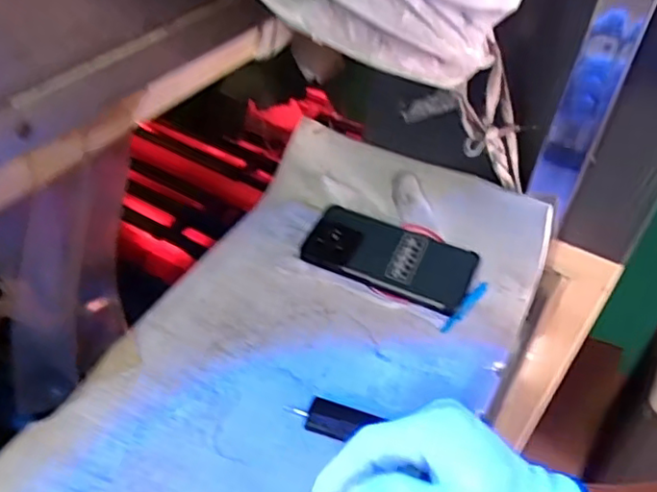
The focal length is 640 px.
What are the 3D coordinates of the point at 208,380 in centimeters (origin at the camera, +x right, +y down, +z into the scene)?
(-10.0, 11.1, 52.8)

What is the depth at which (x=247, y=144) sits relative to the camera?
0.836m

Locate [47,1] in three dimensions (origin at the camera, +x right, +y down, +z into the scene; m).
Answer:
(-0.157, -0.137, 0.356)

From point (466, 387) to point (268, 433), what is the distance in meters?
0.175

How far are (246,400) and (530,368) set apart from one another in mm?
389

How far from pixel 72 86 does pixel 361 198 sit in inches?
13.92

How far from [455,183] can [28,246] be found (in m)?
0.403

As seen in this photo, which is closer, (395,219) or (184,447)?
(184,447)

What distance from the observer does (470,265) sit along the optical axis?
0.627m

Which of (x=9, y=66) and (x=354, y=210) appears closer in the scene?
(x=9, y=66)

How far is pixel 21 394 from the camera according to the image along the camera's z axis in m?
0.481

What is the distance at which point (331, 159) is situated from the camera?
2.270ft

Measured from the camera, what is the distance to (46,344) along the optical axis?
48.2cm

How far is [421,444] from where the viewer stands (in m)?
0.376

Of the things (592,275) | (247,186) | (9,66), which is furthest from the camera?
(247,186)

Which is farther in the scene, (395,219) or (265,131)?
(265,131)

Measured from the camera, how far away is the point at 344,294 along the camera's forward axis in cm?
60.7

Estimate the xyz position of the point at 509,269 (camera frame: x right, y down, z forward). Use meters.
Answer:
(0.178, 0.023, 0.626)

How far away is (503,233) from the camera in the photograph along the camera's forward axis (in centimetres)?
61.2

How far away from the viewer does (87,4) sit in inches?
14.79

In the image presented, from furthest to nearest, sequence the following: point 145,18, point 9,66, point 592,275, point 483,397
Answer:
point 592,275
point 483,397
point 145,18
point 9,66

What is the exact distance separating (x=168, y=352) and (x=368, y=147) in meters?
0.308

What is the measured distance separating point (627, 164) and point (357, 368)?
30.5 centimetres
